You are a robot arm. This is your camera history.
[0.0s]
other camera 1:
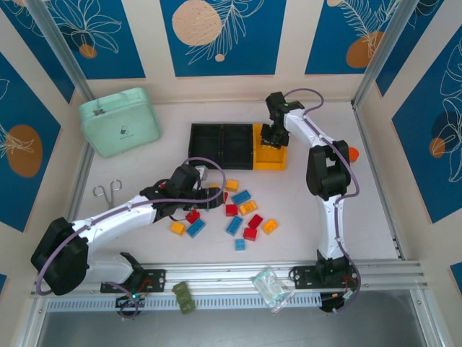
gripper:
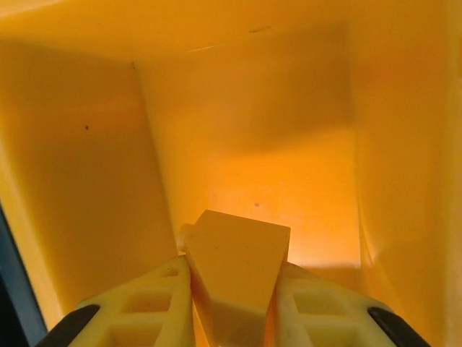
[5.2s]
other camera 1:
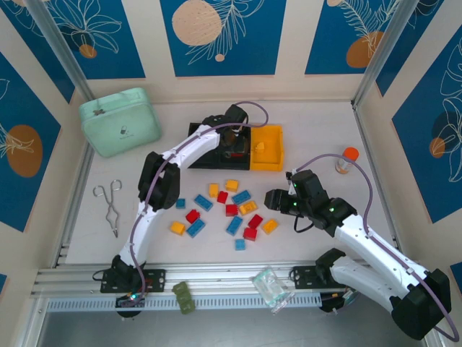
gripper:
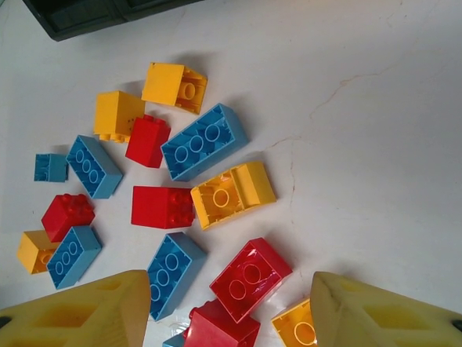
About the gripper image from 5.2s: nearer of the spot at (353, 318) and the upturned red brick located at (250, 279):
spot at (353, 318)
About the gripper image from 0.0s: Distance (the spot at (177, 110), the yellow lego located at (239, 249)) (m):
0.084
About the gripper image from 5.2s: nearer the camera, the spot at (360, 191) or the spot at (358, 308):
spot at (358, 308)
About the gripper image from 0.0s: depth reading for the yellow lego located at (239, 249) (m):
0.083
